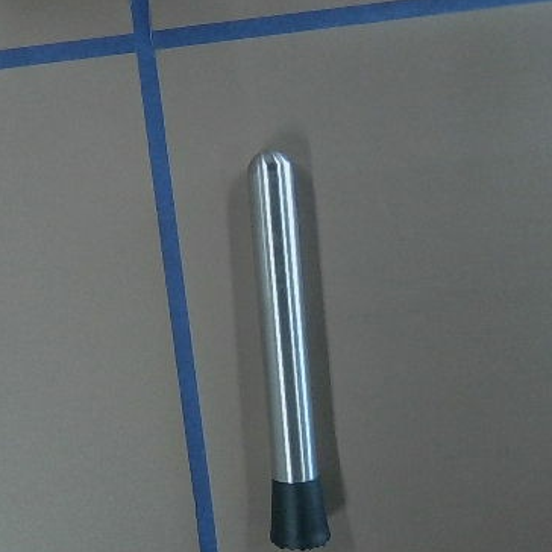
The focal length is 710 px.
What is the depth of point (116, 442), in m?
0.39
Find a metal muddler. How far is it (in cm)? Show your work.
Pixel: (299, 523)
Opposite edges: (277, 151), (300, 548)
Size in pixels = √((300 − 277)² + (548 − 151)²) = 398 px
True size ≈ 20.9 cm
Depth = focal length × true size ÷ size in pixels = 710 × 20.9 ÷ 398 = 37.3 cm
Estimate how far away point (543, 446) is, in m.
0.39
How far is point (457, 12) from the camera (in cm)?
37.1
